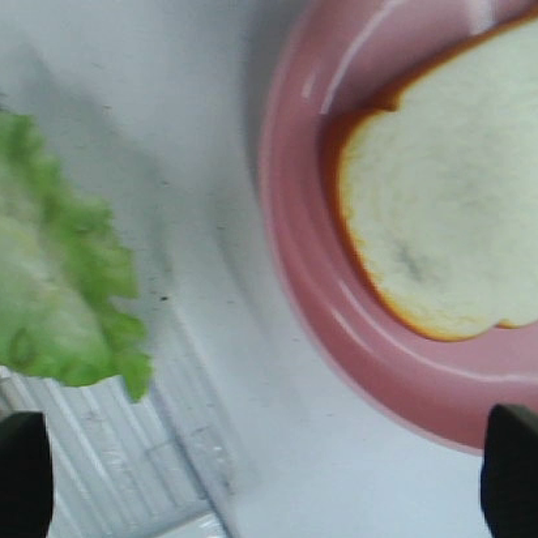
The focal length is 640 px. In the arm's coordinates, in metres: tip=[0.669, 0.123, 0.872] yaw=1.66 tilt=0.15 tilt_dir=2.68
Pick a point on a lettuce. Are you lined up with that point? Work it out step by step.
Lettuce: pixel (15, 268)
Where the gripper would land: (231, 282)
Gap right in the picture ≈ -0.080 m
Gap up in the picture ≈ 0.008 m
Picture right, in the arm's axes = (cos(yaw), sin(yaw)) = (cos(1.66), sin(1.66)) = (-0.089, 0.996)
Picture up, in the arm's axes = (-sin(yaw), cos(yaw)) = (-0.996, -0.089)
Move = gap right × picture right + gap up × picture up = -0.080 × (-0.089, 0.996) + 0.008 × (-0.996, -0.089) = (-0.001, -0.080) m
Target = tip + move = (0.669, 0.123) + (-0.001, -0.080) = (0.668, 0.043) m
Length of the move = √((-0.001)² + (-0.080)²) = 0.080 m
Lined up (within 0.02 m)? 0.080 ≥ 0.02, so no
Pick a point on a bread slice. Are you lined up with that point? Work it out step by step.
Bread slice: pixel (517, 196)
Where the gripper would land: (231, 282)
Gap right in the picture ≈ 0.103 m
Gap up in the picture ≈ 0.038 m
Picture right, in the arm's axes = (cos(yaw), sin(yaw)) = (cos(1.66), sin(1.66)) = (-0.089, 0.996)
Picture up, in the arm's axes = (-sin(yaw), cos(yaw)) = (-0.996, -0.089)
Move = gap right × picture right + gap up × picture up = 0.103 × (-0.089, 0.996) + 0.038 × (-0.996, -0.089) = (-0.047, 0.099) m
Target = tip + move = (0.669, 0.123) + (-0.047, 0.099) = (0.622, 0.222) m
Length of the move = √((-0.047)² + 0.099²) = 0.110 m
Lined up (within 0.02 m)? 0.110 ≥ 0.02, so no
